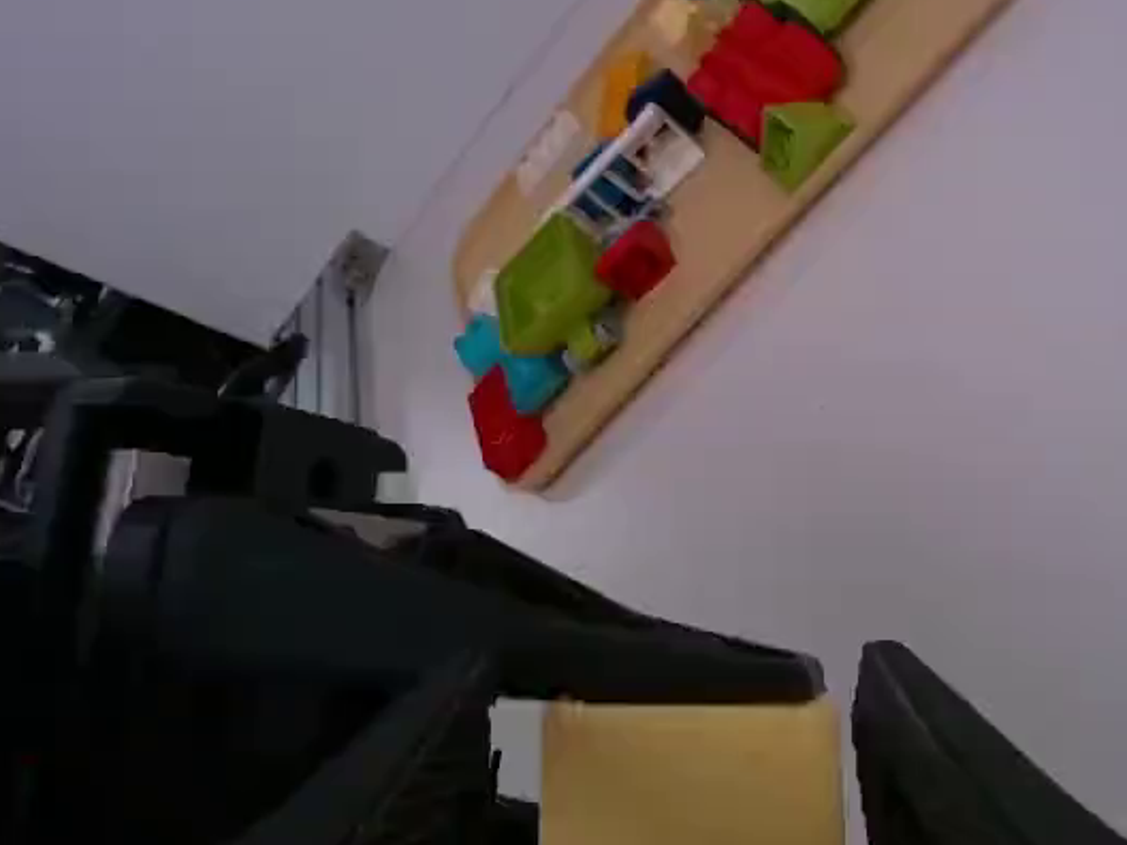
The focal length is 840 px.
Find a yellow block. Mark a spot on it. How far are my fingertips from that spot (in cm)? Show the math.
Where the fingertips would meet: pixel (678, 692), depth ≈ 9.5 cm
Yellow block: pixel (692, 803), depth ≈ 9.0 cm
Forward = object depth - fingertip depth = 9.0 - 9.5 = -0.5 cm
Right of the fingertips ≈ 0.1 cm
Down from the fingertips ≈ 1.0 cm
Straight-line distance = sqrt(forward^2 + right^2 + down^2) = sqrt((-0.5)^2 + 0.1^2 + 1.0^2) = 1.1 cm
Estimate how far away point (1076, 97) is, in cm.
31.7
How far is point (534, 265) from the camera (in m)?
0.475
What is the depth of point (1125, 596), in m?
0.244
